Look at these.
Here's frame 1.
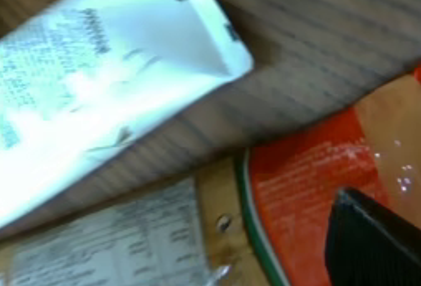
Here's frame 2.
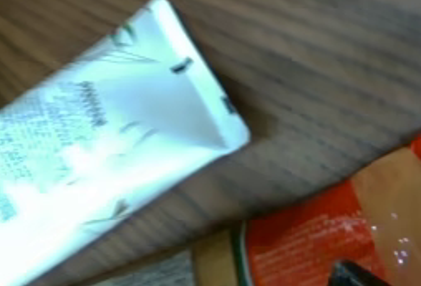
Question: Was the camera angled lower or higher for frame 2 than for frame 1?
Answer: higher

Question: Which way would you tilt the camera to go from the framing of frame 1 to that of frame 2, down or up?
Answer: up

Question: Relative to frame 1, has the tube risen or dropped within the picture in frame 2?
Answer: dropped

